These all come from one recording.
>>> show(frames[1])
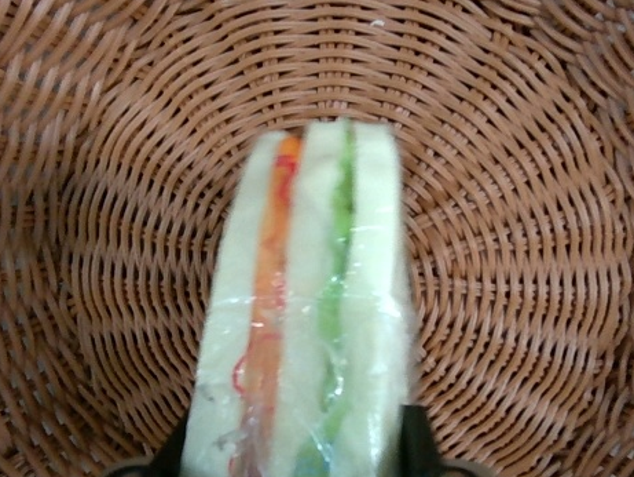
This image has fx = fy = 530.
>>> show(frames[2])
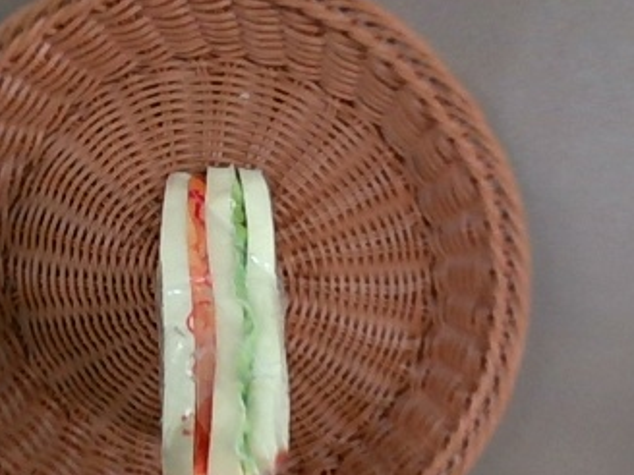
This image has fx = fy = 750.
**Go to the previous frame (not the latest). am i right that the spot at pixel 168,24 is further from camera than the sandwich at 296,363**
yes

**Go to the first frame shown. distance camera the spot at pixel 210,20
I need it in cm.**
19.3 centimeters

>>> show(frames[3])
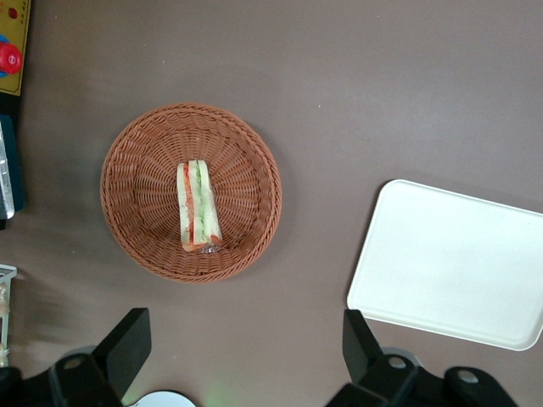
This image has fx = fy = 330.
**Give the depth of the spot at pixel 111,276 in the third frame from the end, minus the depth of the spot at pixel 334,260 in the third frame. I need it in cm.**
-38.9 centimeters

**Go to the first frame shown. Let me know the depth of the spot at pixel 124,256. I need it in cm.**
21.0 centimeters

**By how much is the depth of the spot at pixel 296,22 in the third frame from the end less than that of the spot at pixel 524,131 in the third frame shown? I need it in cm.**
36.2 centimeters

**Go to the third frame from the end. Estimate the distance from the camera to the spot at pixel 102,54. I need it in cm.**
19.3 centimeters

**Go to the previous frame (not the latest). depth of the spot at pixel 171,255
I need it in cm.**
32.4 centimeters

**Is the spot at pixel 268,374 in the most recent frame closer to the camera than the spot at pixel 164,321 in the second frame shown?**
no

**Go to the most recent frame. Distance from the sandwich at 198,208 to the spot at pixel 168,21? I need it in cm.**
30.4 centimeters

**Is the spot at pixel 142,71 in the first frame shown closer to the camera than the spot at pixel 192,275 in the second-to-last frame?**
yes

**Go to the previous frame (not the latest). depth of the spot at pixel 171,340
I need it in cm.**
30.3 centimeters

